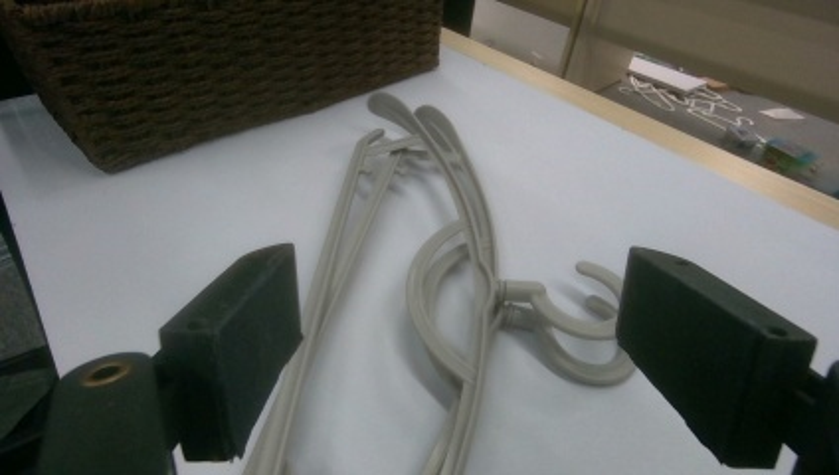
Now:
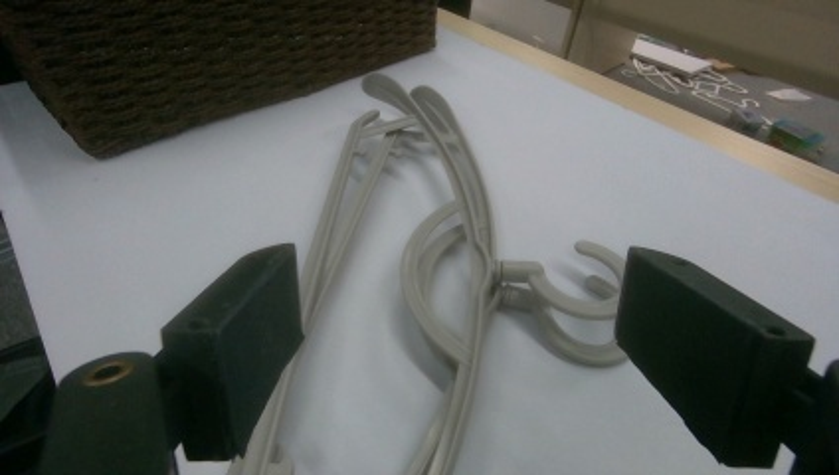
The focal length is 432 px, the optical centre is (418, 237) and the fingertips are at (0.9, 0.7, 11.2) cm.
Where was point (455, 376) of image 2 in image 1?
[460, 394]
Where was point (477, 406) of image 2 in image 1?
[481, 424]
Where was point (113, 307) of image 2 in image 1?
[119, 316]
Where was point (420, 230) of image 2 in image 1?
[425, 248]
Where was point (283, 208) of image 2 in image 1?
[290, 225]
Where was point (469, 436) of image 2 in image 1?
[474, 454]
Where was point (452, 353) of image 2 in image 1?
[456, 371]
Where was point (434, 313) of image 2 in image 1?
[438, 332]
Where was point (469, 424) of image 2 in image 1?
[474, 442]
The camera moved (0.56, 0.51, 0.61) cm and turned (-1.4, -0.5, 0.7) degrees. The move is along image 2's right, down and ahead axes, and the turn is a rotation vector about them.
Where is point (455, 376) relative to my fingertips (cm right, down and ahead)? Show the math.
Same point in image 1: (460, 394)
Lens distortion: small
With the camera's turn undone = (460, 394) rotated by (1.4, 0.5, -0.7) degrees = (465, 382)
Shift in x = 465 - 455 = 10 px
Pixels from centre = 465 - 418 = 47 px
Depth = (focal length * move right - pixels from centre * move ahead) / shift = (432 * 0.56 - 47 * 0.61) / 10 = (241.92 - 28.67) / 10 = 213.25 / 10 = 21.3 cm
Right of the camera = (x - centre x) * depth / focal length = (455 - 418) * 21.3 / 432 = 1.8 cm
Down from the camera = (y - centre y) * depth / focal length = (376 - 237) * 21.3 / 432 = 6.9 cm
Offset = (right, down, depth) - fingertips = (1.8, 6.9, 21.3) - (0.9, 0.7, 11.2) = (0.9, 6.2, 10.1) cm
If I closed now, would that point be between the fingertips? no
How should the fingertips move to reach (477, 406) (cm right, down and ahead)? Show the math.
Same point in image 1: (481, 424)
Lens distortion: small
With the camera's turn undone = (481, 424) rotated by (1.4, 0.5, -0.7) degrees = (486, 411)
Shift in x = 486 - 477 = 9 px, too small to triangulate
Estimated depth: about 21.6 cm
Right of the camera = (x - centre x) * depth / focal length = (477 - 418) * 21.6 / 432 = 3.0 cm
Down from the camera = (y - centre y) * depth / focal length = (406 - 237) * 21.6 / 432 = 8.5 cm
Offset = (right, down, depth) - fingertips = (3.0, 8.5, 21.6) - (0.9, 0.7, 11.2) = (2.1, 7.8, 10.4) cm
If I closed now, would that point be between the fingertips? no
